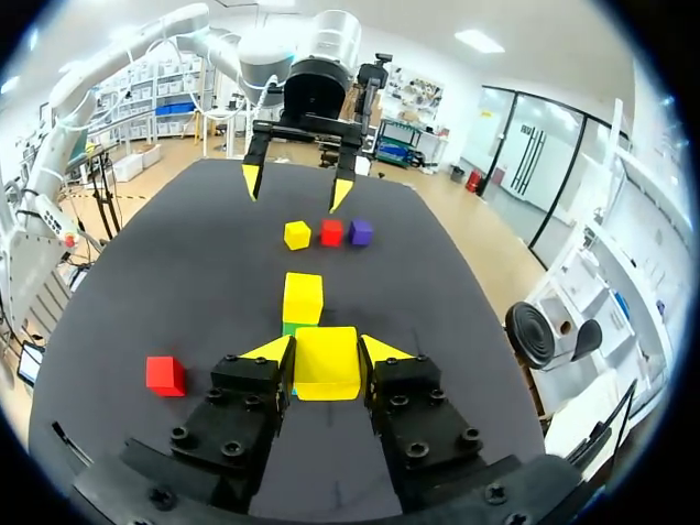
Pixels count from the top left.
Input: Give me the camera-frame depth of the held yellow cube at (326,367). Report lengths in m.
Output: approx. 0.092 m
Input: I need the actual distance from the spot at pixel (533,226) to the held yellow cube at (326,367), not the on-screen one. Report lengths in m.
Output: approx. 4.018 m
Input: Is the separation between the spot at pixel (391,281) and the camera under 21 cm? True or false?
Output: false
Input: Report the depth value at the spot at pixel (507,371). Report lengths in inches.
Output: approx. 9.9 in
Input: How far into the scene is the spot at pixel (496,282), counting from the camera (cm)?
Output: approx. 185.2 cm
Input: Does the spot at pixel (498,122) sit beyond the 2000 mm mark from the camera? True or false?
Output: true
